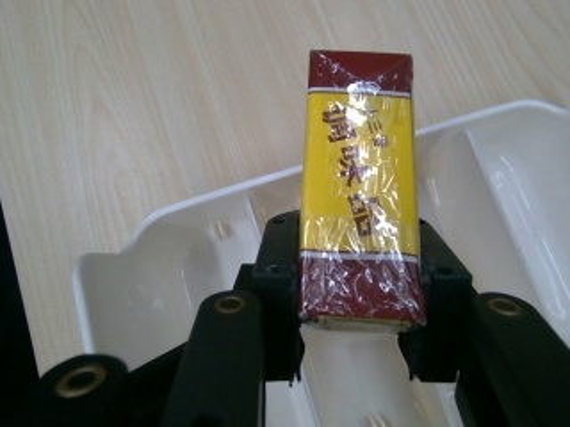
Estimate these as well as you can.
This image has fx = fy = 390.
Can you tell how far point x=40, y=96 is from the camera, in cm? Reply in plain English. Answer: Its depth is about 25.5 cm.
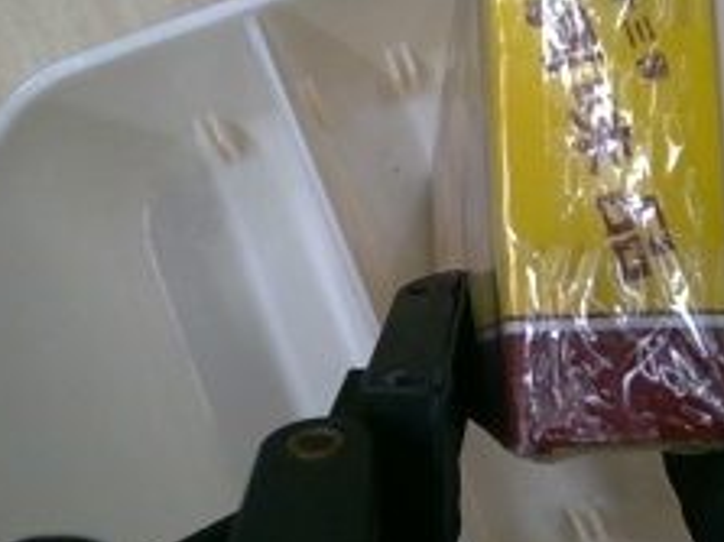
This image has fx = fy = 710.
Can you tell how far point x=488, y=459 is from the camera, in cm? Reply in plain English. Answer: Its depth is about 18.2 cm.
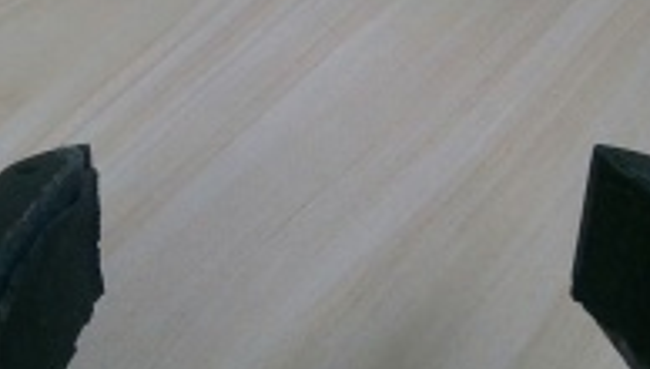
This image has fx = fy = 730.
Can you tell how far point x=128, y=263 is from the camera, in cm? Reply in plain English. Answer: Its depth is about 16.1 cm.
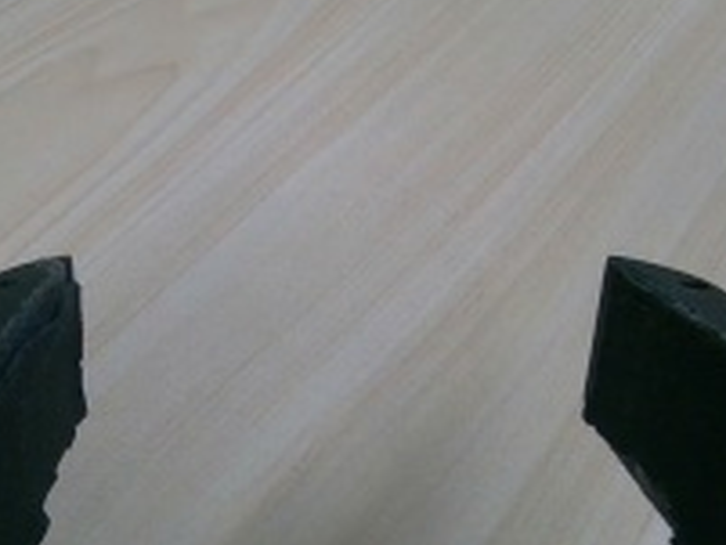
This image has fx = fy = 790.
Can you tell how far point x=677, y=27 is from the camera, in cm? Reply in plain English. Answer: Its depth is about 24.3 cm.
